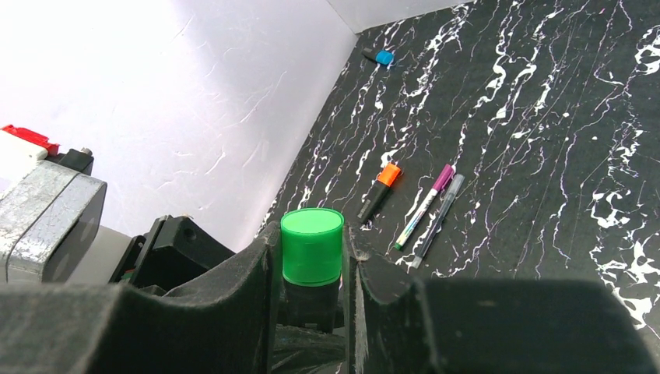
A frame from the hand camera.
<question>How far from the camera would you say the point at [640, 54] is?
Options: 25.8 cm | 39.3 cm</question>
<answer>39.3 cm</answer>
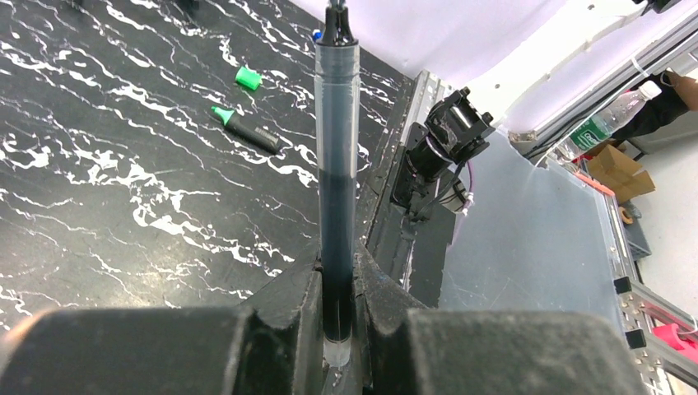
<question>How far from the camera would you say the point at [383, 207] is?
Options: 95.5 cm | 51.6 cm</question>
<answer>51.6 cm</answer>
